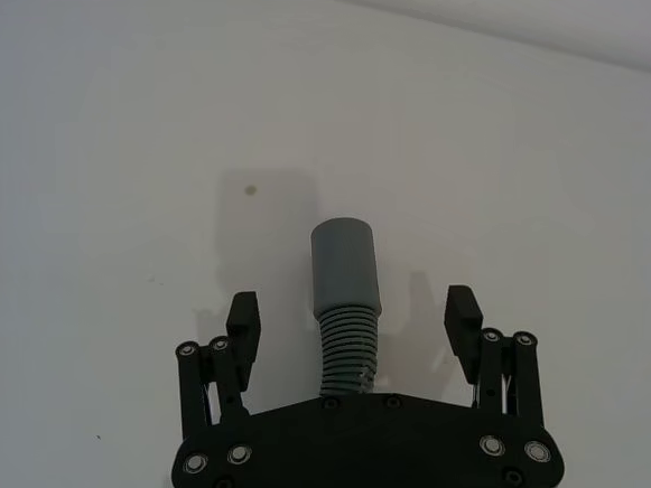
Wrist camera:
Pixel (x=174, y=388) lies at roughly 173mm from the camera.
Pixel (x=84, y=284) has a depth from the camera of 188mm.
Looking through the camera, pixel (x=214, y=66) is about 241mm away.
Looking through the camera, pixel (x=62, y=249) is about 194mm away.
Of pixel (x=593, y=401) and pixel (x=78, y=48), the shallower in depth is pixel (x=593, y=401).
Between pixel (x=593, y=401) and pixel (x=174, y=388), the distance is 169mm.
